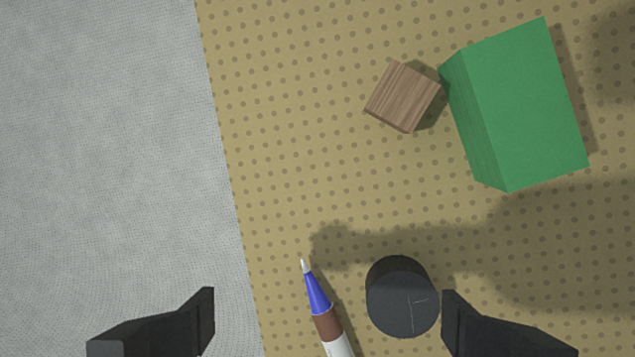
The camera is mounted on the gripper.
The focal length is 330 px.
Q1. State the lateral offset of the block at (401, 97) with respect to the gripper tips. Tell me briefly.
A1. Just about 0.041 meters to the right.

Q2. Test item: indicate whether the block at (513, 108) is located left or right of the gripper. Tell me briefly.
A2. Right!

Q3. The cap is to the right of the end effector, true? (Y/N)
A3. Y

